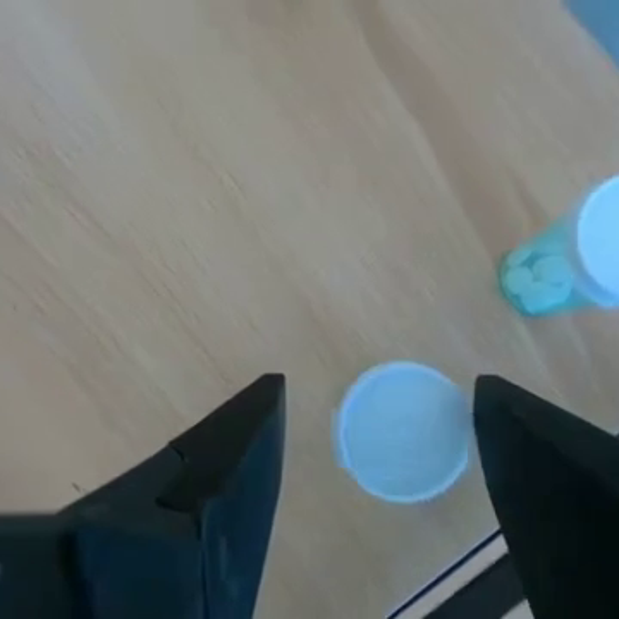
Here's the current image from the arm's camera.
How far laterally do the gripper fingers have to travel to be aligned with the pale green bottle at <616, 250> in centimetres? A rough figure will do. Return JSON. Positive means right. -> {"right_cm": 5}
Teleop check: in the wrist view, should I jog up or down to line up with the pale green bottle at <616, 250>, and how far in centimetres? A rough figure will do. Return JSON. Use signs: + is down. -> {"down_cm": -3}
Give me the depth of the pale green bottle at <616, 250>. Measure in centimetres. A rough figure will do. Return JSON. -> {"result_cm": 11}
